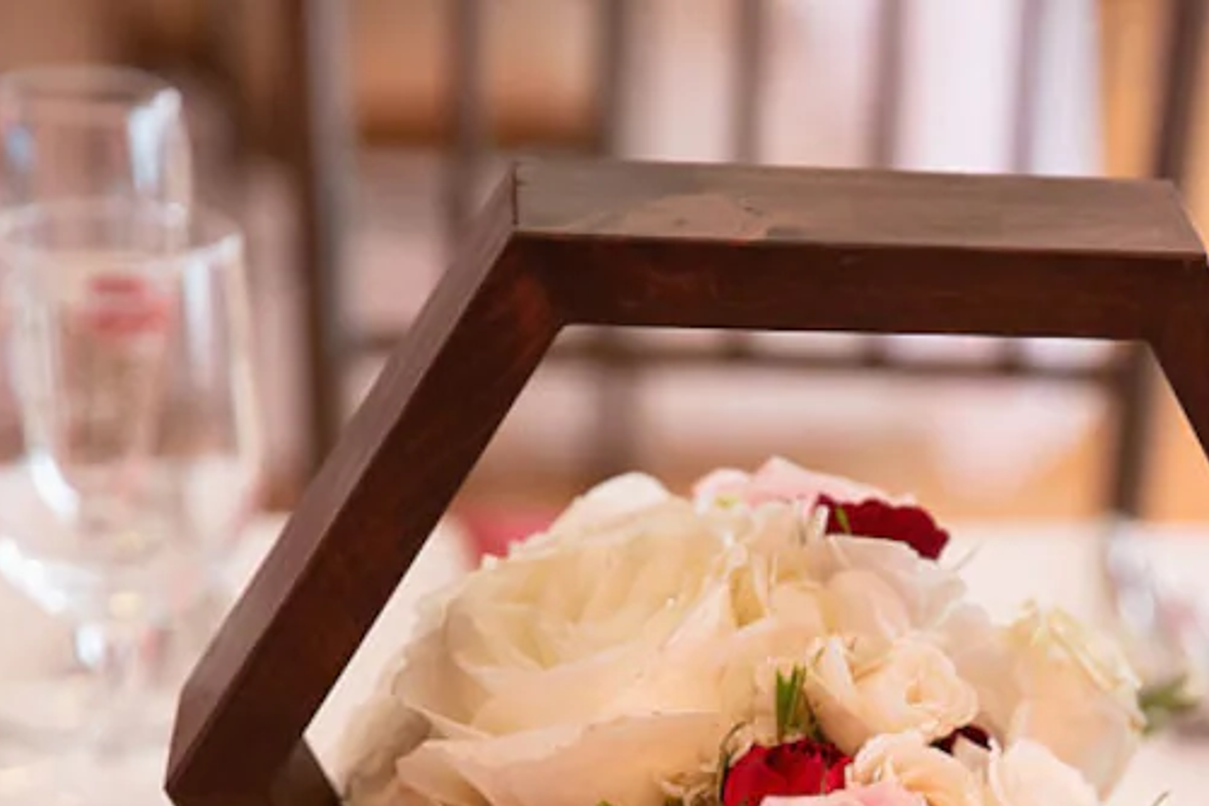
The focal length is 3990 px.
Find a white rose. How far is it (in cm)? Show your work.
Position in the image: (590, 664)
Edge pixels: (377, 804), (802, 524)
Apparent size = sqrt((802 - 377)**2 + (804 - 524)**2) = 509 px
Real size ~ 10.4 cm
Distance from the camera = focal length * real size / apparent size = 3990 * 10.4 / 509 = 81.5 cm
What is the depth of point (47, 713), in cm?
119.2
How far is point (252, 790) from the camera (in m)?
0.826
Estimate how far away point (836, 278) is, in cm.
78.5
